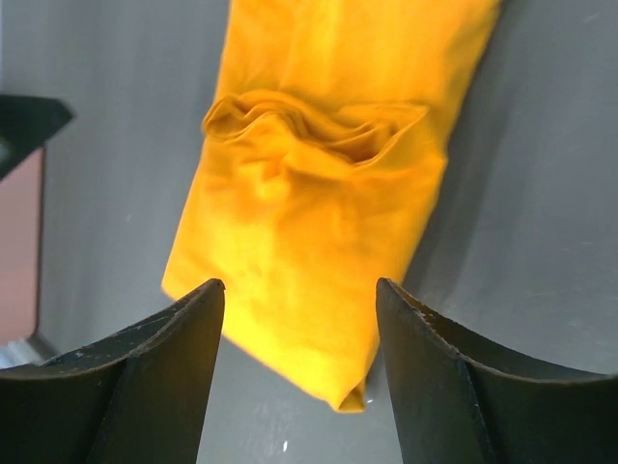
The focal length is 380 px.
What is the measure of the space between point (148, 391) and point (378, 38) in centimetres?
18.7

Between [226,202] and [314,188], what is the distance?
68mm

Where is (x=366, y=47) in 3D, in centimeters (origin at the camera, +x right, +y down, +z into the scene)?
(3.0, -9.7, 19.5)

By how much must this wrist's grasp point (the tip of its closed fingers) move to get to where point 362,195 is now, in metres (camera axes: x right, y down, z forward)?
(0.031, -0.040, 0.046)

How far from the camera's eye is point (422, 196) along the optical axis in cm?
18.2

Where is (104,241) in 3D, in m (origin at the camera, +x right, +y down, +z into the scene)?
(-0.215, 0.006, 0.397)

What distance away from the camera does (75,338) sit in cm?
45.6

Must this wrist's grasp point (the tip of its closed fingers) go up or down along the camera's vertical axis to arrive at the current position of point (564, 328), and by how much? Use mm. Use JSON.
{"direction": "down", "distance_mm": 24}

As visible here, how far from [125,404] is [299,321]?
148 millimetres

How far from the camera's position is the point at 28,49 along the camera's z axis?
17.72 inches

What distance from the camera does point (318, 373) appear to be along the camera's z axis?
20.9 cm

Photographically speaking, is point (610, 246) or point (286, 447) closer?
point (610, 246)

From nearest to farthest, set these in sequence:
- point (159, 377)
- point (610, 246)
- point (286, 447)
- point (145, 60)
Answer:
point (159, 377) < point (610, 246) < point (286, 447) < point (145, 60)

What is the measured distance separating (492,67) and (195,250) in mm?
211

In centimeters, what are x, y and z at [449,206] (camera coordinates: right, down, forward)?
(7.5, -1.5, 20.2)

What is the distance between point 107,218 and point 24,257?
0.555ft

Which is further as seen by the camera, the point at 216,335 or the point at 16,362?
the point at 16,362

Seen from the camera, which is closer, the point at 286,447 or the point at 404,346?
the point at 404,346

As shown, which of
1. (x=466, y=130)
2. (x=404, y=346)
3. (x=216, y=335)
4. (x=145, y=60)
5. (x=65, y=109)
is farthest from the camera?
(x=145, y=60)

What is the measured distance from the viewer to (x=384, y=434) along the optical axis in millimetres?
237

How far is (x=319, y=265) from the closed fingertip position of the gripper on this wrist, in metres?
0.053

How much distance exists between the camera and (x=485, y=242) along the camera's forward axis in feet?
0.637

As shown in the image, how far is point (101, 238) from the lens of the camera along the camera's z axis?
39.8 centimetres

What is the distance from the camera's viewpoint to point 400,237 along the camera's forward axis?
185mm

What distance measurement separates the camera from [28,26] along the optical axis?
443 millimetres

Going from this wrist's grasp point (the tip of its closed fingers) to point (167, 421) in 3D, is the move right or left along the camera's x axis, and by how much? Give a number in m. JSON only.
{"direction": "left", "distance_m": 0.029}

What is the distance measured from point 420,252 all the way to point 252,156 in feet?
0.396
